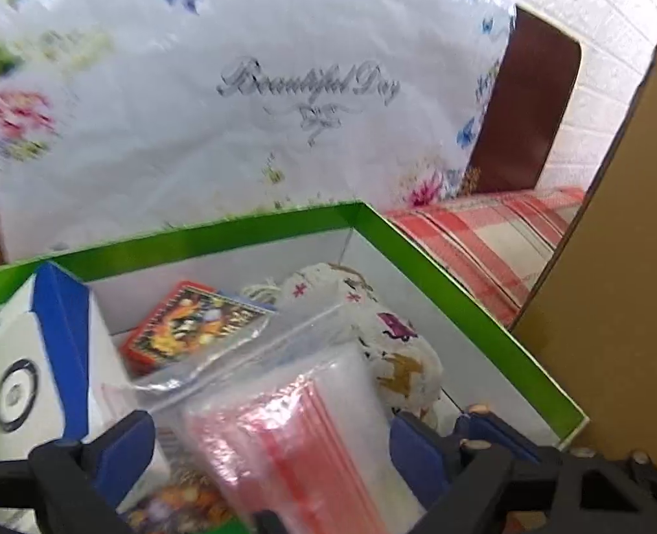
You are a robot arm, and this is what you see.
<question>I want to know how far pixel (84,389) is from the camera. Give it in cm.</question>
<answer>around 15.9 cm</answer>
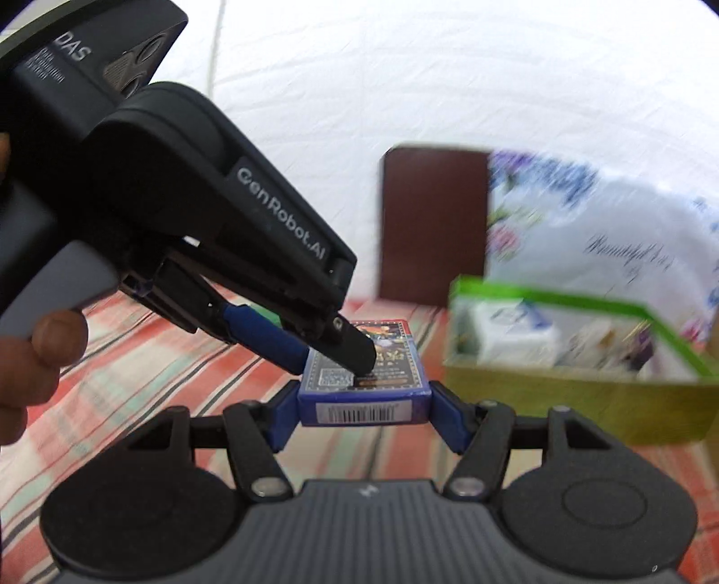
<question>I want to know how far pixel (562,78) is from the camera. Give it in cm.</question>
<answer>around 34.9 cm</answer>
